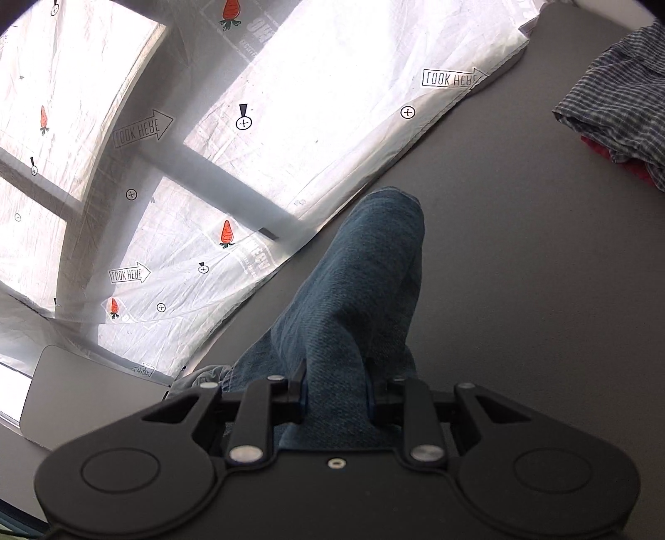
the white printed sheet at (x=291, y=104) depth value ... 18.6 inches
the point at (x=124, y=438) depth value ... 2.0 inches
the point at (x=425, y=423) depth value ... 2.7 inches
the point at (x=216, y=527) depth value ... 1.4 inches
the point at (x=385, y=388) depth value ... 3.8 inches
the point at (x=558, y=403) depth value ... 8.4 inches
the point at (x=398, y=391) distance from lens ... 3.7 inches
point-to-point distance the white printed sheet at (x=291, y=104)–the point at (x=425, y=423) ... 21.6 inches
